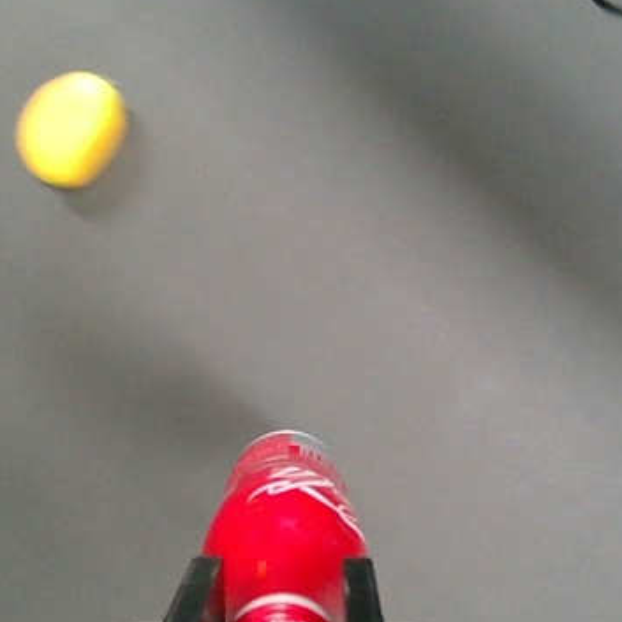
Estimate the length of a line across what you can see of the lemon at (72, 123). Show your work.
True size ≈ 8.4 cm
Opposite edges: (37, 177), (104, 77)
Size in the image = √((104 − 37)² + (177 − 77)²) = 120 px
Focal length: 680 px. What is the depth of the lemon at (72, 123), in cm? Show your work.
Depth = focal length × true size ÷ size in the image = 680 × 8.4 ÷ 120 = 47.6 cm
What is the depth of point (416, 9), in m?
0.50
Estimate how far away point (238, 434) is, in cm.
52.1
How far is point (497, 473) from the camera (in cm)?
51.6
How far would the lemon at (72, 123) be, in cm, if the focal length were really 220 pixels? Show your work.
Depth = focal length × true size ÷ size in the image = 220 × 8.4 ÷ 120 = 15.4 cm
